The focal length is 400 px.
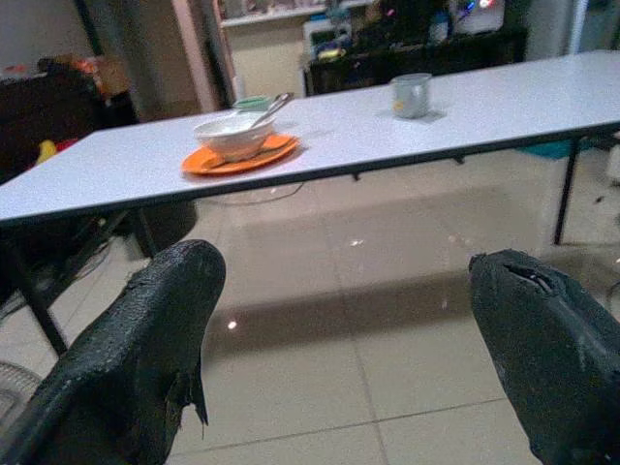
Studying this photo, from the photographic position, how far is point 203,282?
0.089 meters

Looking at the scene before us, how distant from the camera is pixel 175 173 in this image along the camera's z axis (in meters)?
0.693

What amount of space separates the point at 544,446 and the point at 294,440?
3.208 ft

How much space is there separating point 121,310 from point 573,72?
1.236 metres

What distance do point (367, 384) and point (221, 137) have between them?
2.457 ft

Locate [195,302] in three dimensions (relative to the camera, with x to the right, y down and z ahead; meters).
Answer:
(-0.026, 0.015, 0.083)

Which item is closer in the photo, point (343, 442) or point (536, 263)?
point (536, 263)

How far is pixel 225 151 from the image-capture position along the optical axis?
0.673 m

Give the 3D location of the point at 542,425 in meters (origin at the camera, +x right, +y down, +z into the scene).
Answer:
(0.042, 0.036, 0.073)

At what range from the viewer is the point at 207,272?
0.302 feet

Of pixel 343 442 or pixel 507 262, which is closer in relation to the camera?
pixel 507 262

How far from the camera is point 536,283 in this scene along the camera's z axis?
77 mm

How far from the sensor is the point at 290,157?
2.303ft

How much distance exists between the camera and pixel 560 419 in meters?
0.068

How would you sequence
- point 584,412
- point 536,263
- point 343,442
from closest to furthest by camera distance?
point 584,412, point 536,263, point 343,442

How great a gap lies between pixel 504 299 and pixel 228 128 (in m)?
0.736

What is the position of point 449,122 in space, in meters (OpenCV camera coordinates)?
(0.260, -0.217, 0.753)

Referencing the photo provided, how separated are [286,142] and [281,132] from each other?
12.9 cm

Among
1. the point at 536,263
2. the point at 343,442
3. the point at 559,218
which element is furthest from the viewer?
the point at 559,218

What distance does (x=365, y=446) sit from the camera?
900mm

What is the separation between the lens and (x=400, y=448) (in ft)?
2.912
